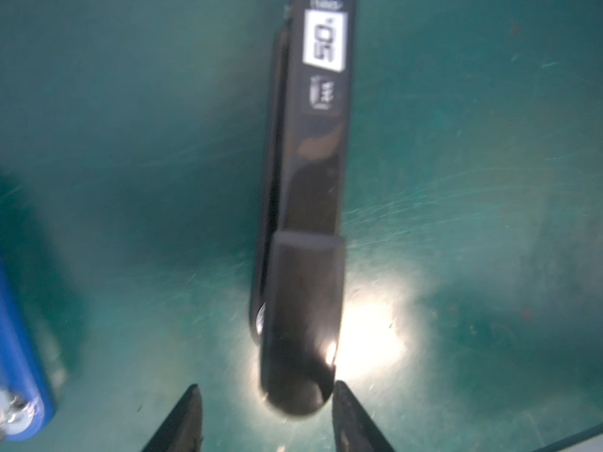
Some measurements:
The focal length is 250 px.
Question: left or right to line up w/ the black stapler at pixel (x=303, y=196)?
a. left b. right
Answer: b

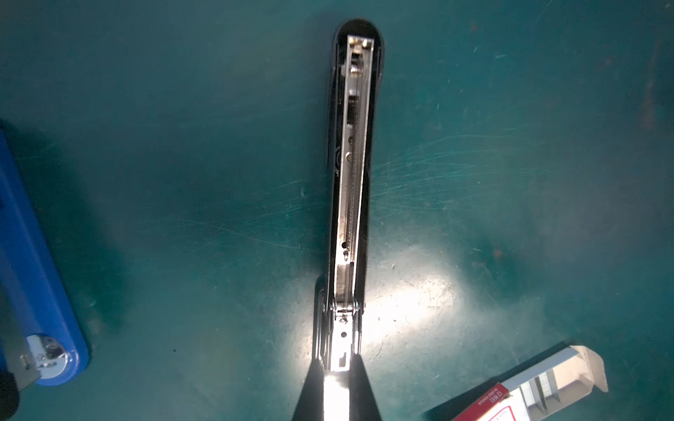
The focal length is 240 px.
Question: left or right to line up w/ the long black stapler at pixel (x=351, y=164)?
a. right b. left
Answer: a

